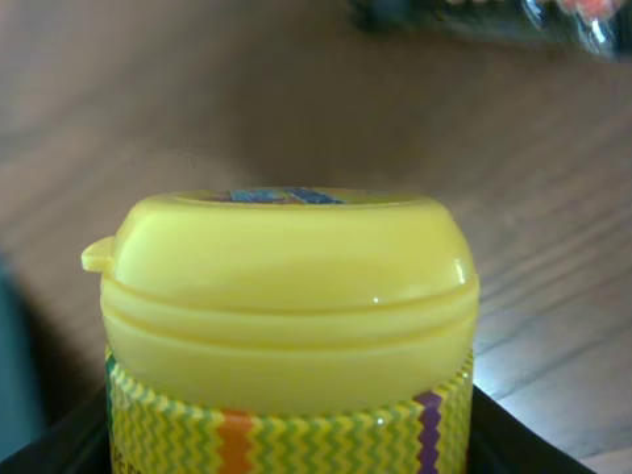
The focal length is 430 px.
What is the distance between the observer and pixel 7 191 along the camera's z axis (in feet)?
0.57

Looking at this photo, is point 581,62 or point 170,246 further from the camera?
point 581,62

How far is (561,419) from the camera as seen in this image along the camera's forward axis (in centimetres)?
15.9

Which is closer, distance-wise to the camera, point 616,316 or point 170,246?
point 170,246

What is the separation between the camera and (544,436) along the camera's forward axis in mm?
161

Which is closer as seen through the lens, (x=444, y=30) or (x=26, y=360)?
(x=444, y=30)

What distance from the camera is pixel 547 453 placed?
5.9cm

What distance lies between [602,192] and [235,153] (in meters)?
0.12

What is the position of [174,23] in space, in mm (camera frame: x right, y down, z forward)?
(-52, -79, 153)

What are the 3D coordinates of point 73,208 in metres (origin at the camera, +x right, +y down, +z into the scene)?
(-0.103, -0.012, 0.171)

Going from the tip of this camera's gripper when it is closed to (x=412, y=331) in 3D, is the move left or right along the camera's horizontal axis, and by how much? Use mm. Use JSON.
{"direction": "right", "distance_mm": 22}

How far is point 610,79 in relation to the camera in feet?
0.45

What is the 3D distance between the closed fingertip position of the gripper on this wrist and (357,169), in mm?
86

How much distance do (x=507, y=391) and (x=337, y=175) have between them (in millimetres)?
99

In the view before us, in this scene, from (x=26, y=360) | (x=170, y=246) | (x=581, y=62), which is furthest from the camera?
(x=26, y=360)

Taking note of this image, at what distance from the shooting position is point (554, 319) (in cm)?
15.3

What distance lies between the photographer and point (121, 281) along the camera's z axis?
0.06 metres

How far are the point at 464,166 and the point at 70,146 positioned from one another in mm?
152

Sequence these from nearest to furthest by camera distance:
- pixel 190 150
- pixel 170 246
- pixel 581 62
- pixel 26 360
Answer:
pixel 170 246 → pixel 581 62 → pixel 190 150 → pixel 26 360

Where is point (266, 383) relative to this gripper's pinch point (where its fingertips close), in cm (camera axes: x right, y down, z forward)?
(0.2, -1.6, -4.0)

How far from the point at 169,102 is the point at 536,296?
0.491ft

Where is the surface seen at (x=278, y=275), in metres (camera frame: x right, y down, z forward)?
(-0.005, 0.005, 0.056)

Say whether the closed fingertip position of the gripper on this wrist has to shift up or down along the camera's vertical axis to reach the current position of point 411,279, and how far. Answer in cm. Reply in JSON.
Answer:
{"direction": "up", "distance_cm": 2.8}

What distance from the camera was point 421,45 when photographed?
14.3 cm

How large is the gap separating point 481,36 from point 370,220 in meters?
0.11

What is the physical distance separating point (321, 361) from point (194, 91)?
0.13 m

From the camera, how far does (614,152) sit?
14.2 cm
